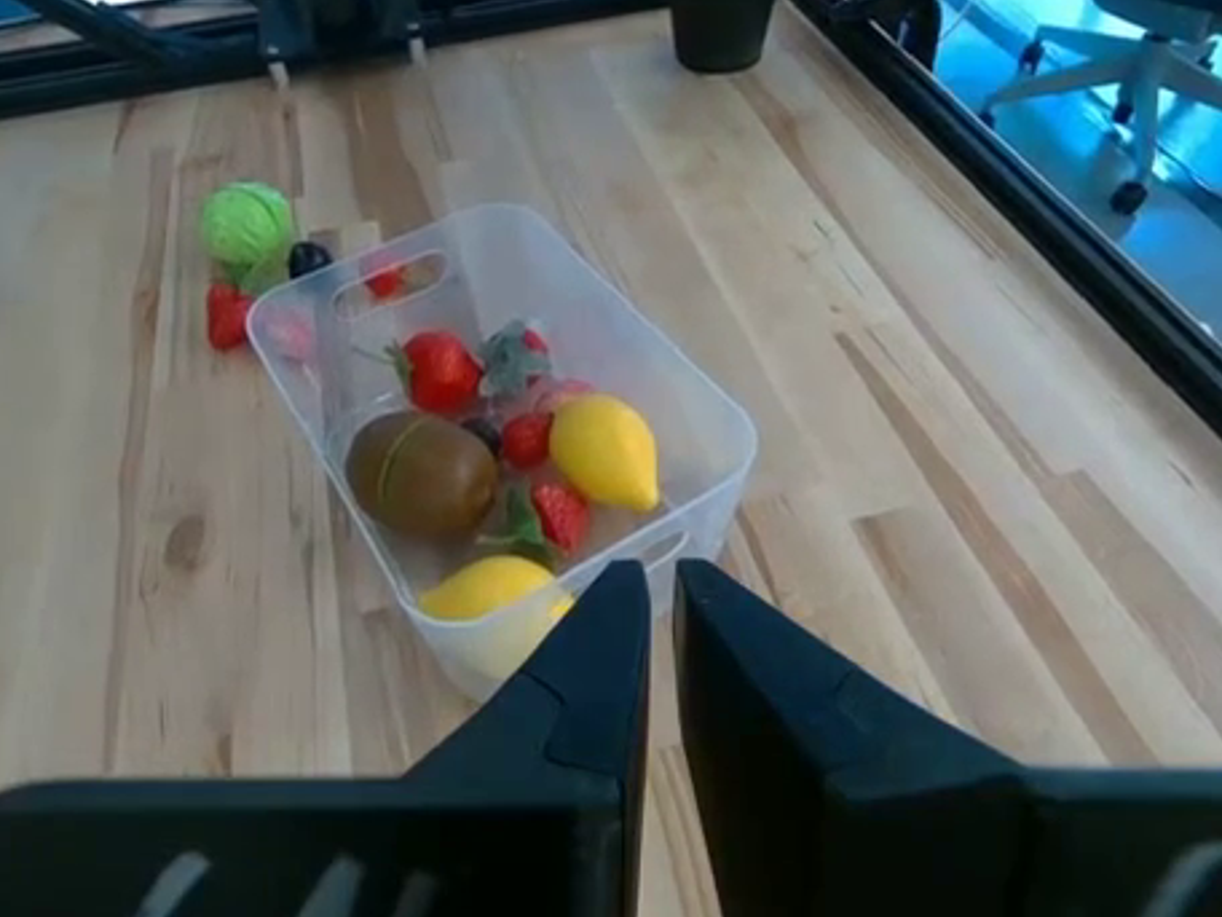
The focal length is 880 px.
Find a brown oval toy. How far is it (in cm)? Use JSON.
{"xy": [422, 467], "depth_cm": 35.5}
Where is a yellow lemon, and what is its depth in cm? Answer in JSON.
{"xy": [601, 433], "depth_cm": 33.1}
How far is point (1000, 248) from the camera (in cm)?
50.3
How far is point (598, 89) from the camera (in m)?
0.64
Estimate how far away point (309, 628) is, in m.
0.36
